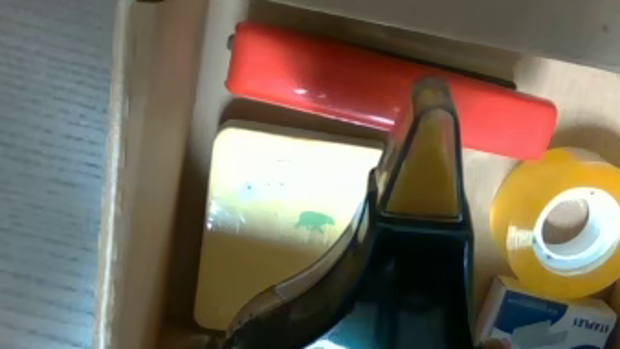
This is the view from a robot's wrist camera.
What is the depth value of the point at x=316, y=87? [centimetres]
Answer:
17.9 centimetres
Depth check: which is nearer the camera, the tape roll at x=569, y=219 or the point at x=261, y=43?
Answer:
the point at x=261, y=43
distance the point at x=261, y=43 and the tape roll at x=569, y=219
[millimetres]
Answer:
136 millimetres
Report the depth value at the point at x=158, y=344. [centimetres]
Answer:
21.4 centimetres
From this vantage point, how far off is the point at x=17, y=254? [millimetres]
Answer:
228 millimetres
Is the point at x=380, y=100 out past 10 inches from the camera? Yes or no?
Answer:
no
